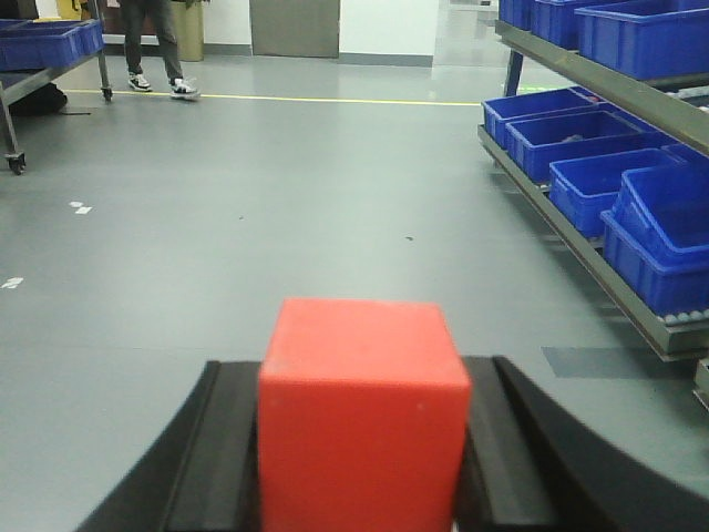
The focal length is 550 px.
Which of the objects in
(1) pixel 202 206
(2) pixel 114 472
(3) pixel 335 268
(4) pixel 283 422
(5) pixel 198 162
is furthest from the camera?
(5) pixel 198 162

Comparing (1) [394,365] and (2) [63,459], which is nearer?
(1) [394,365]

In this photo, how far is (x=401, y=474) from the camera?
89mm

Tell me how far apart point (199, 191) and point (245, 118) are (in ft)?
4.409

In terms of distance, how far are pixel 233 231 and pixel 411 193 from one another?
951 mm

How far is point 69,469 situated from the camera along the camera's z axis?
4.015ft

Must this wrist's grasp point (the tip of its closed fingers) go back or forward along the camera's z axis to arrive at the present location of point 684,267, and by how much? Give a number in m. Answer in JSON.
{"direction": "forward", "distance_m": 1.163}

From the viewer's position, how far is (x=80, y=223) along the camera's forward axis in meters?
2.350

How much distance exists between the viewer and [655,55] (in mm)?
1405

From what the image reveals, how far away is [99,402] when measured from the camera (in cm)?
141.5

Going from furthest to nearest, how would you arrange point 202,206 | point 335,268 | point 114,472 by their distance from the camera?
point 202,206, point 335,268, point 114,472

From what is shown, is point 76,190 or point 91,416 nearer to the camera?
point 91,416

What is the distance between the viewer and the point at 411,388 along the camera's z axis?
0.273 feet

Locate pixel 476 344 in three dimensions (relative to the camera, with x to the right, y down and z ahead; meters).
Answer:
(0.377, 0.295, 1.681)

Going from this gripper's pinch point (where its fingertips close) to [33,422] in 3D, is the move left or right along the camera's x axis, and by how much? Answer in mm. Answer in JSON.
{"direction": "left", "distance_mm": 780}

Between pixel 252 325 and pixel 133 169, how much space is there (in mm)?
1595

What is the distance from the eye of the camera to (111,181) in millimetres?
2769

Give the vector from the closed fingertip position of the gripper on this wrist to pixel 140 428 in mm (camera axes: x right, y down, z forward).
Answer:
(-523, 413, 1232)

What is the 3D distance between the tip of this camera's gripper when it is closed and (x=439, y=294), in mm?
1849

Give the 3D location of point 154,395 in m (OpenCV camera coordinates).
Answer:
(-0.522, 0.386, 1.444)

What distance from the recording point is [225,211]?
98.54 inches

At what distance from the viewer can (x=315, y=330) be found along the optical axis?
9.5 centimetres

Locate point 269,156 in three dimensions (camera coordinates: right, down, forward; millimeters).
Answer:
(-486, -527, 3169)

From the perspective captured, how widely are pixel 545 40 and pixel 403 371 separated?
2227 millimetres

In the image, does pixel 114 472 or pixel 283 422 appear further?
pixel 114 472

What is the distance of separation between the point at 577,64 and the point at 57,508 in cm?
184.3

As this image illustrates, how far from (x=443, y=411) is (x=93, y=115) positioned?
4.165 m
